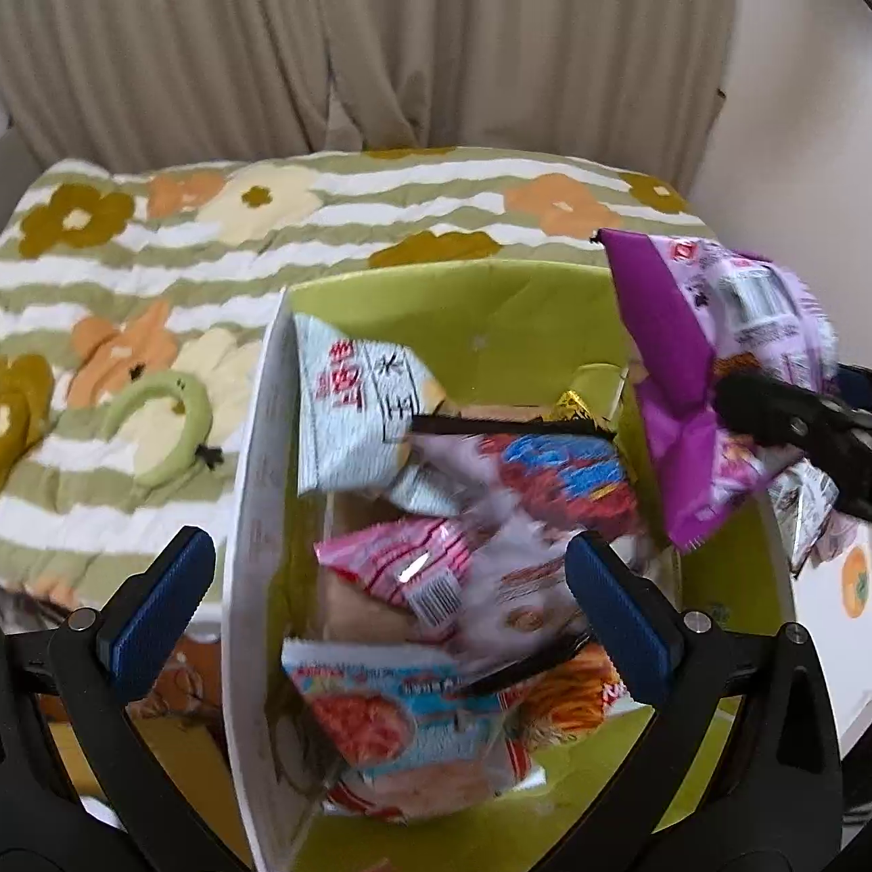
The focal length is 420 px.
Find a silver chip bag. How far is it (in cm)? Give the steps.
Position in the image: (363, 392)
Opposite edges: (301, 403), (443, 400)
Apparent size = √((443 - 301)² + (403 - 400)²) = 142 px
Real size ≈ 6.5 cm
Distance = focal length · real size / apparent size = 420 · 6.5 / 142 = 19.2 cm
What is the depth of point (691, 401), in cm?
12.0
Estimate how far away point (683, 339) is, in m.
0.117
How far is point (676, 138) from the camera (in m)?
0.870
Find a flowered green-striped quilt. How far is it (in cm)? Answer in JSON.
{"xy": [119, 285], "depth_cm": 66.3}
